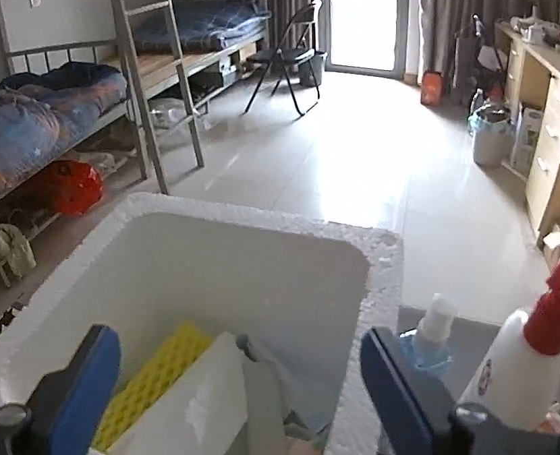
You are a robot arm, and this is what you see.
| the white soft pack near (191, 419) distance to camera | 0.211m |
| distance from the white foam box near (374, 278) to the grey bin near (492, 140) | 2.286m |
| which nearer the grey strip near (266, 426) vs the grey bin near (492, 140) | the grey strip |
| straight-line distance the grey strip near (266, 426) to the yellow sponge near (151, 385) | 0.076m |
| the yellow sponge near (151, 385) or the red trigger near (554, 320) in front | the red trigger |
